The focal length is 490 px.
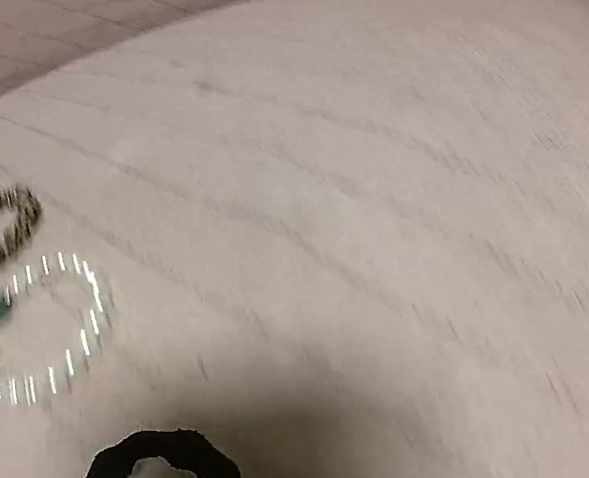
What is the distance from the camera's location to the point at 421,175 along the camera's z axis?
190mm

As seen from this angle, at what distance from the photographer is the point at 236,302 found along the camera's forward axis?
6.54 inches

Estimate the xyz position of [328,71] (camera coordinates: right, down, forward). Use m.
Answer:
(0.020, -0.092, 0.258)

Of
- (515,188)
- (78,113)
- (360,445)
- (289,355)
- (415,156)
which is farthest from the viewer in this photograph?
(78,113)

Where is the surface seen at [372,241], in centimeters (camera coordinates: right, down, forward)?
(2.7, 0.0, 17.2)

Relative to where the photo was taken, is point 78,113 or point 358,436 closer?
point 358,436

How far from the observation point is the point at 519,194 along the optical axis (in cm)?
17.5

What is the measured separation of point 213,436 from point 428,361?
0.068 metres

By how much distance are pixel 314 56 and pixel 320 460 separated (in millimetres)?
226

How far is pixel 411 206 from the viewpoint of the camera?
0.590 ft

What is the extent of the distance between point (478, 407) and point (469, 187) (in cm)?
8.8

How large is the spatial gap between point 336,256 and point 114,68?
26.0 cm

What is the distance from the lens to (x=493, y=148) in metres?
0.195

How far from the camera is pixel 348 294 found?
0.522ft

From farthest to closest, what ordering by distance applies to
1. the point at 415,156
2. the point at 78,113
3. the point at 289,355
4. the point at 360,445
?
the point at 78,113 > the point at 415,156 > the point at 289,355 > the point at 360,445

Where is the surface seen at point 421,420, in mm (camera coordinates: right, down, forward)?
(36, 48, 126)

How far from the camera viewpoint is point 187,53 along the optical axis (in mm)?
319

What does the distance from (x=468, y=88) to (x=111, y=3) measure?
1.058 feet

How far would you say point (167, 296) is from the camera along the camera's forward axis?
0.175 meters

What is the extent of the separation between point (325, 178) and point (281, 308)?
2.47 inches

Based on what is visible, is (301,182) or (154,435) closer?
(154,435)

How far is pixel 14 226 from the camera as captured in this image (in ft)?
0.722

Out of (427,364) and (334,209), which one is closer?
(427,364)
